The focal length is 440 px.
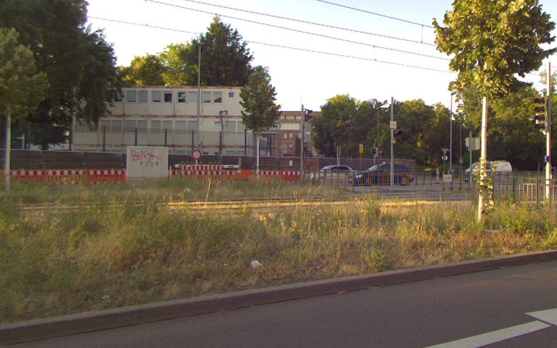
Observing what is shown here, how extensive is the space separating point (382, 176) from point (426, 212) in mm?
18278

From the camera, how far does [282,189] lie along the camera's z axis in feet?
62.3

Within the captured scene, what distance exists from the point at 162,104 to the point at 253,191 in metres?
29.2

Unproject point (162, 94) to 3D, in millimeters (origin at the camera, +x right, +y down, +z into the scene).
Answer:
(-11269, -7556, 44423)

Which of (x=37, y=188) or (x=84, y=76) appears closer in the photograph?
(x=37, y=188)

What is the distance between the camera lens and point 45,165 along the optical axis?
32250 millimetres

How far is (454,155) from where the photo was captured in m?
73.3

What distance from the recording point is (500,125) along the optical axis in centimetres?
5879

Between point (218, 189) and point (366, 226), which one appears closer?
point (366, 226)

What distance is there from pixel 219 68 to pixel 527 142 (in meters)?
43.3

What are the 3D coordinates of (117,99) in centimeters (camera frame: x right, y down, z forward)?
(-1559, -712, 4477)

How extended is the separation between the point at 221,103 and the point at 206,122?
233 centimetres

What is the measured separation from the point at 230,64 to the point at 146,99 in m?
12.4

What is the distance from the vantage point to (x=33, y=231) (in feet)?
25.0

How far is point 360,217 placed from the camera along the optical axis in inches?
309

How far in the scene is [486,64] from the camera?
796 cm

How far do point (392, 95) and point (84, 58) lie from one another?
1876 inches

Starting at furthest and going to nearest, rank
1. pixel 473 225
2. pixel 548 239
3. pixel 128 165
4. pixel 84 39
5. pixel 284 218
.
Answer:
pixel 84 39, pixel 128 165, pixel 284 218, pixel 473 225, pixel 548 239

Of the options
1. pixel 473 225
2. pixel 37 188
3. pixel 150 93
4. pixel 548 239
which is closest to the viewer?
pixel 548 239

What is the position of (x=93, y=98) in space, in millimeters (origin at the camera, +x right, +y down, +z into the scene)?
(-15238, -6122, 38281)

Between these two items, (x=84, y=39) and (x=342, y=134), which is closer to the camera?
(x=84, y=39)

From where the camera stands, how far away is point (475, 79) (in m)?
8.60

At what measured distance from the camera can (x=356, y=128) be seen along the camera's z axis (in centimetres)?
6742
